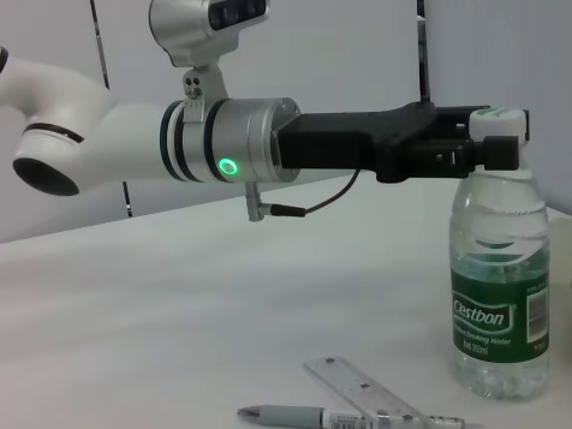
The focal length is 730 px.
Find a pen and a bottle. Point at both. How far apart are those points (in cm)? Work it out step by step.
Pen: pixel (290, 416), depth ≈ 44.7 cm
Bottle: pixel (498, 230), depth ≈ 42.7 cm
Offset across the image ≈ 16.8 cm
Depth offset = 44.7 − 42.7 = 2.0 cm
Total distance = √(offset across the image² + depth offset²) = √(16.8² + 2.0²) = 16.9 cm
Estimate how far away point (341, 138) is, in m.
0.462
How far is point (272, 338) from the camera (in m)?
0.563
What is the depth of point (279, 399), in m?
0.481
